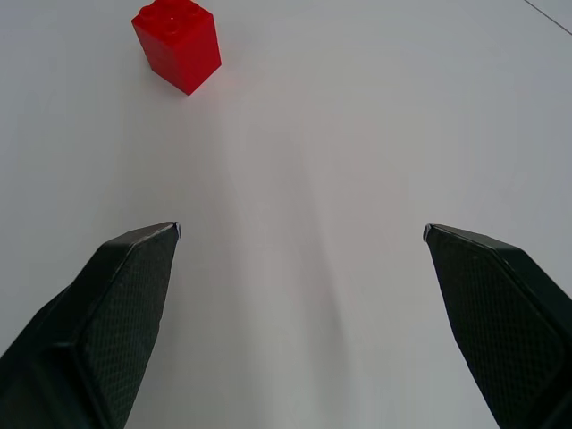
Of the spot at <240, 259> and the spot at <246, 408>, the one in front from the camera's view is the spot at <246, 408>.
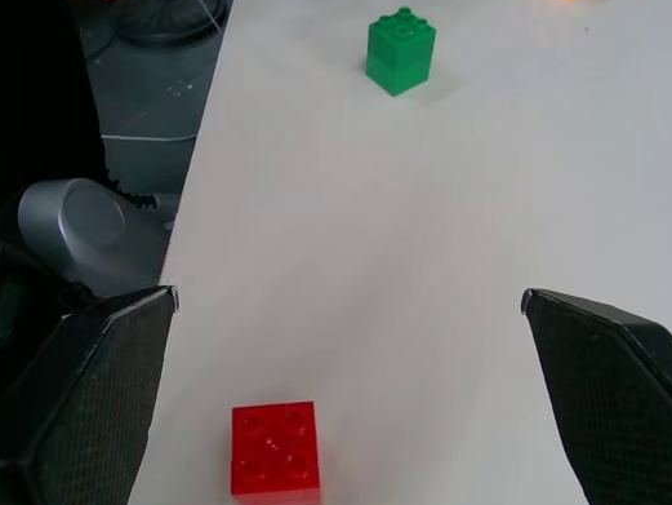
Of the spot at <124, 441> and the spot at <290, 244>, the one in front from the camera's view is the spot at <124, 441>.
